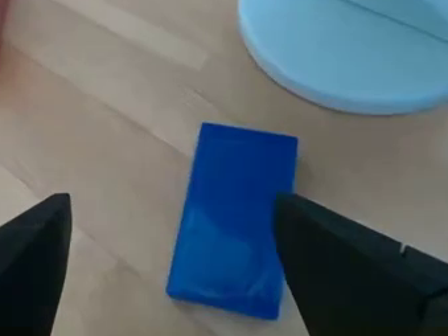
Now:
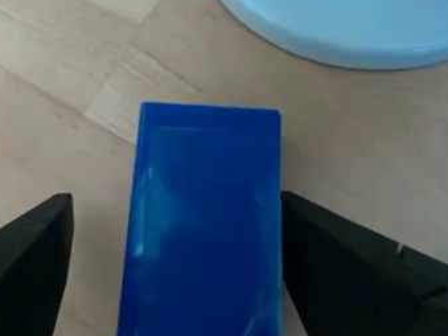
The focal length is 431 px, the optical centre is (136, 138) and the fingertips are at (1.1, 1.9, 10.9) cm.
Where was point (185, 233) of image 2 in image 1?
[221, 215]
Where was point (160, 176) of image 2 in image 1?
[208, 175]
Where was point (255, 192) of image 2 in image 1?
[274, 192]
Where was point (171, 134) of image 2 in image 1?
[217, 145]
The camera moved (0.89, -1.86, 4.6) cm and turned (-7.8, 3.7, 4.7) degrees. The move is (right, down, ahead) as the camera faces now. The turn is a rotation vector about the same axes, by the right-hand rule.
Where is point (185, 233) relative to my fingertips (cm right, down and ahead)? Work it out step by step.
In image 1: (221, 215)
Lens distortion: small
Without the rotation = (221, 215) rotated by (7.8, -3.7, -4.7) degrees = (195, 149)
Shift in y = 149 - 233 = -84 px
Pixels from centre = 149 - 138 = 11 px
Depth = (focal length * move down - pixels from centre * move ahead) / shift = (431 * (-1.86) - 11 * 4.6) / (-84) = (-801.66 - 50.6) / (-84) = -852.26 / (-84) = 10.1 cm
Right of the camera = (x - centre x) * depth / focal length = (185 - 136) * 10.1 / 431 = 1.1 cm
Down from the camera = (y - centre y) * depth / focal length = (233 - 138) * 10.1 / 431 = 2.2 cm
Offset = (right, down, depth) - fingertips = (1.1, 2.2, 10.1) - (1.1, 1.9, 10.9) = (0.0, 0.3, -0.8) cm
Would the fingertips close on that exact spot? yes
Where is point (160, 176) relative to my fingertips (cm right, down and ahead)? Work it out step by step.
In image 1: (208, 175)
Lens distortion: small
Without the rotation = (208, 175) rotated by (7.8, -3.7, -4.7) degrees = (180, 111)
Shift in y = 111 - 176 = -65 px
Pixels from centre = 111 - 138 = -27 px
Depth = (focal length * move down - pixels from centre * move ahead) / shift = (431 * (-1.86) - (-27) * 4.6) / (-65) = (-801.66 - (-124.2)) / (-65) = -677.46 / (-65) = 10.4 cm
Right of the camera = (x - centre x) * depth / focal length = (160 - 136) * 10.4 / 431 = 0.6 cm
Down from the camera = (y - centre y) * depth / focal length = (176 - 138) * 10.4 / 431 = 0.9 cm
Offset = (right, down, depth) - fingertips = (0.6, 0.9, 10.4) - (1.1, 1.9, 10.9) = (-0.5, -1.0, -0.5) cm
Would the fingertips close on that exact spot? maybe
